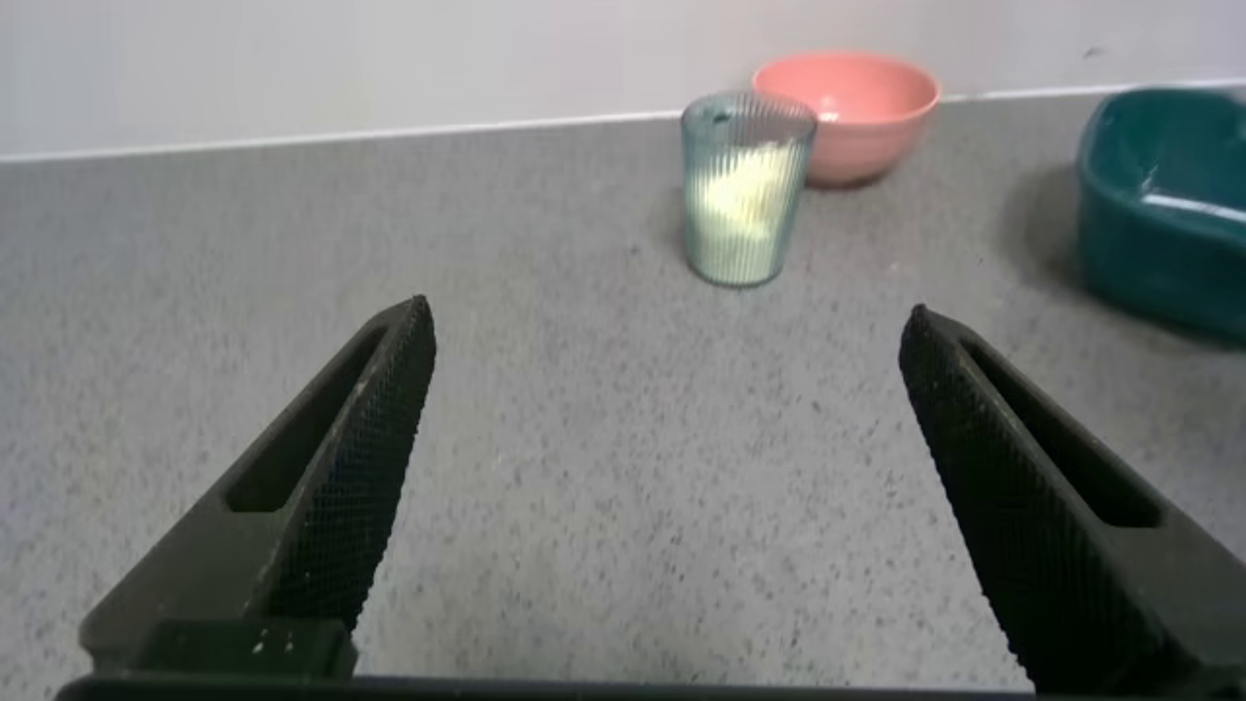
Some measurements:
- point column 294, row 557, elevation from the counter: 21.6 centimeters.
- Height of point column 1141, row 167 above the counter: 3.1 centimeters.
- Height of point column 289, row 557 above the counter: 21.7 centimeters.
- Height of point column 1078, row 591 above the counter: 20.5 centimeters.
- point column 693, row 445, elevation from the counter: 0.0 centimeters.
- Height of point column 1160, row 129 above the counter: 5.8 centimeters.
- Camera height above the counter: 28.0 centimeters.
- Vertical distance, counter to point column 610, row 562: 0.0 centimeters.
